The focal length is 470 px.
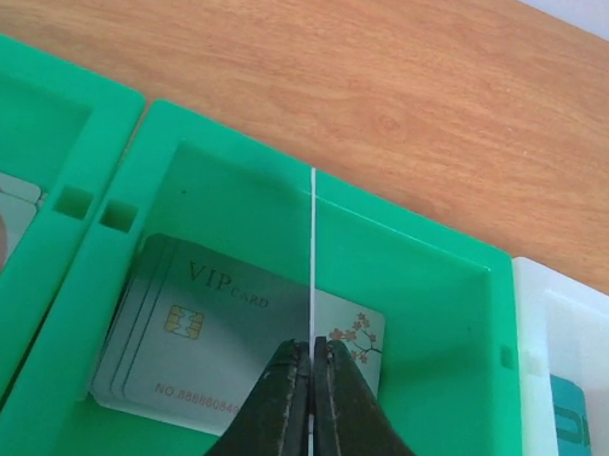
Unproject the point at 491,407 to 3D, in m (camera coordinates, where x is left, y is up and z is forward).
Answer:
(-0.051, -0.048, 0.130)

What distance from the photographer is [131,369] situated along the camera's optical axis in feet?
0.484

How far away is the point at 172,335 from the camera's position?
15.6 cm

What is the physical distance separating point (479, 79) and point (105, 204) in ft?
0.976

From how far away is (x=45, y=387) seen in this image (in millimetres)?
89

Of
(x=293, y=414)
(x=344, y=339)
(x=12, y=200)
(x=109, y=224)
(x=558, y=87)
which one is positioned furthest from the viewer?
(x=558, y=87)

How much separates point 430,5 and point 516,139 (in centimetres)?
11.9

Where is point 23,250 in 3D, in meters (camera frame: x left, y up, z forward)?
(0.057, -0.004, 0.097)

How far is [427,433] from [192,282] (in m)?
0.090

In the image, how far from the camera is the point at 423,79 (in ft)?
0.989

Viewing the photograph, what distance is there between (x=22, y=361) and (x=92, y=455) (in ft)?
0.250

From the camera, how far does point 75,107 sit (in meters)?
0.115

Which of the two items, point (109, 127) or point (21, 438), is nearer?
point (21, 438)

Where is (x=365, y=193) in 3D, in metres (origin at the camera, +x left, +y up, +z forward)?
(-0.018, 0.010, 0.141)

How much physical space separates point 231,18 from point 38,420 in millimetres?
221

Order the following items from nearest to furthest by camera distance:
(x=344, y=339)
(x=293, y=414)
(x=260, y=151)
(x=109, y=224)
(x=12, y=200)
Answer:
(x=293, y=414)
(x=109, y=224)
(x=260, y=151)
(x=12, y=200)
(x=344, y=339)

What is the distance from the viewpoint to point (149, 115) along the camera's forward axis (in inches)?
4.64

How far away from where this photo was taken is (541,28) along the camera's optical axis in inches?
15.83

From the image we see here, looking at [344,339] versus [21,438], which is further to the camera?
[344,339]

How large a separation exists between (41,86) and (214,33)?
0.486 ft

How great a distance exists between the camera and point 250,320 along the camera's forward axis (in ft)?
0.559

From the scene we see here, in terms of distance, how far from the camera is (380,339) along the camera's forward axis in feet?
0.603

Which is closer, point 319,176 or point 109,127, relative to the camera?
point 109,127
